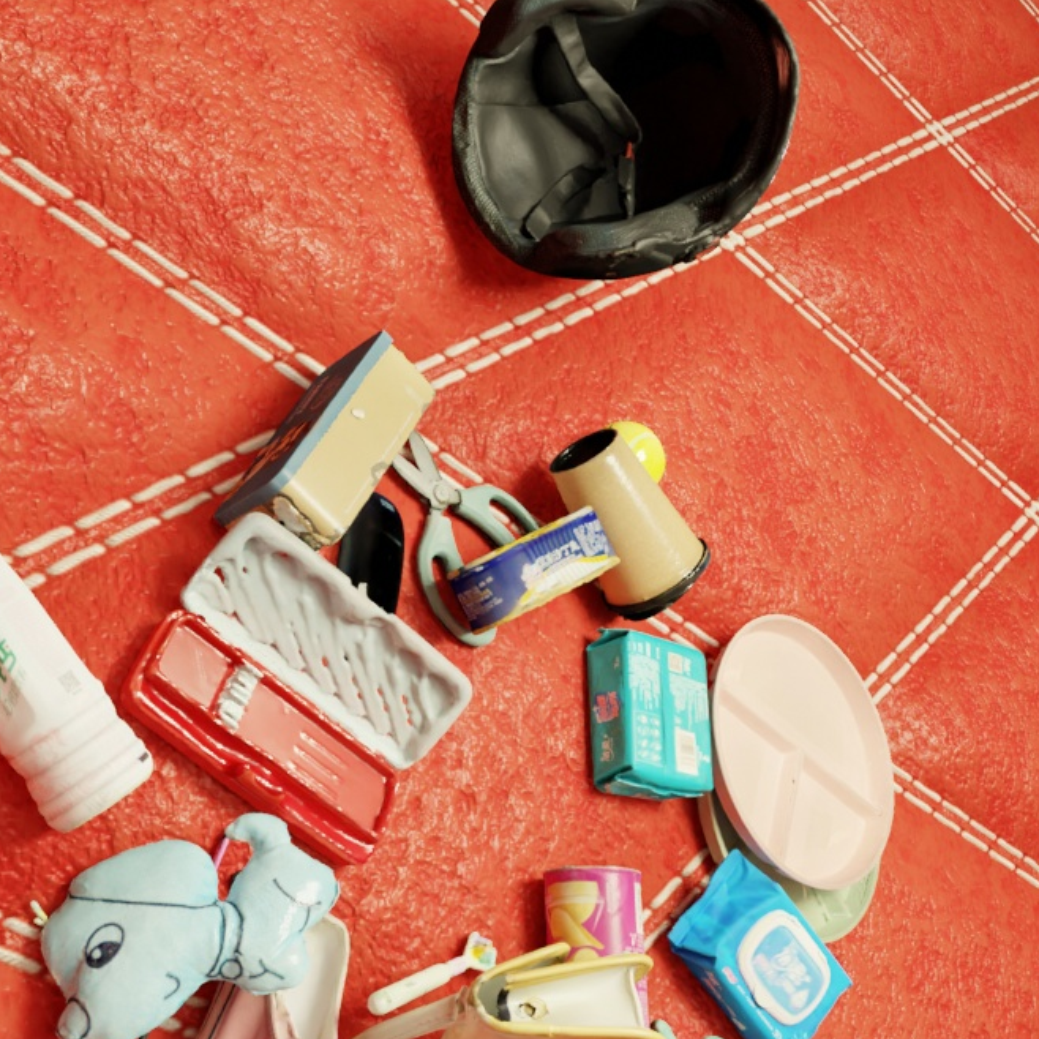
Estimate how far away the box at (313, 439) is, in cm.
97.6
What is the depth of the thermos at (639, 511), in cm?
112.9
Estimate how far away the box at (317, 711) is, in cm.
91.8
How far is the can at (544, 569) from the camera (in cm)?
104.8
